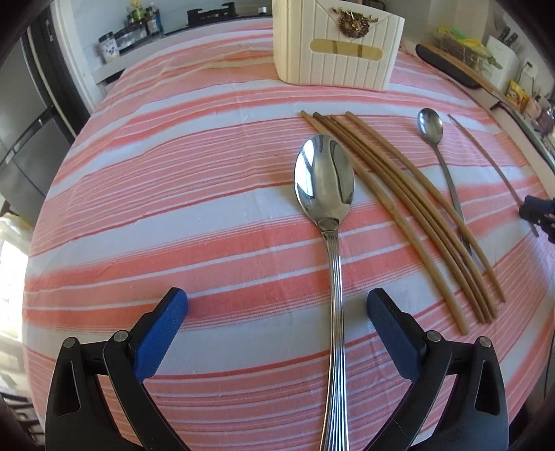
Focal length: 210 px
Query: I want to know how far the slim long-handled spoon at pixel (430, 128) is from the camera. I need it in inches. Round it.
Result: 7 in
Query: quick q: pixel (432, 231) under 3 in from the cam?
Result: no
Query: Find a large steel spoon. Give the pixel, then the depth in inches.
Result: (324, 180), 5 in
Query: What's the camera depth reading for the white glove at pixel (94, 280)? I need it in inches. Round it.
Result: not in frame
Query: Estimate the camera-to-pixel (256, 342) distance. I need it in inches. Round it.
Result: 4 in
